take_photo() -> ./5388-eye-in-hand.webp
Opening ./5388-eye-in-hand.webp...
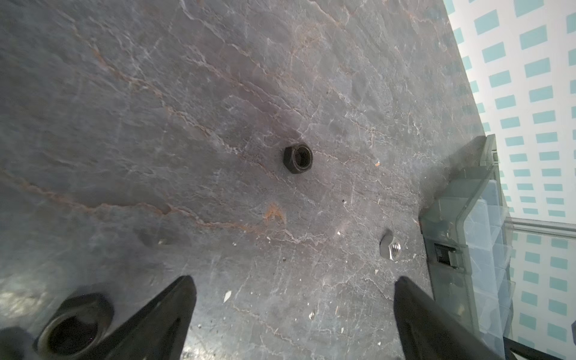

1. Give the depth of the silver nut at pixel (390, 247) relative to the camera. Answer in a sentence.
The camera is 22.3 centimetres from the silver nut at pixel (390, 247).
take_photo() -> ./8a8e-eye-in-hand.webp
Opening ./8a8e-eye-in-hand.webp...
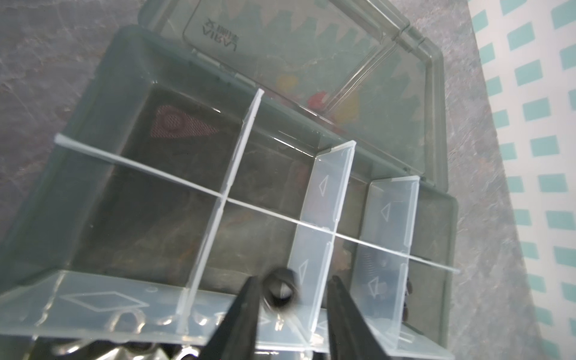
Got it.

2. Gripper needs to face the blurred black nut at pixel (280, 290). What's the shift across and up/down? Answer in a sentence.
You'd go 0.7 centimetres to the left and 5.0 centimetres down.
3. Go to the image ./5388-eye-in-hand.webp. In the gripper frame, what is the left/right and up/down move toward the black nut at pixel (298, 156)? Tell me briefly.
0.7 centimetres to the right and 2.7 centimetres up.
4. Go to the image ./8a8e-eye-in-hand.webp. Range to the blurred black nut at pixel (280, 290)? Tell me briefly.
Around 14.7 centimetres.
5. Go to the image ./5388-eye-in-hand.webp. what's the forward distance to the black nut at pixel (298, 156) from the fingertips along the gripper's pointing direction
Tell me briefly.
Around 8.7 centimetres forward.
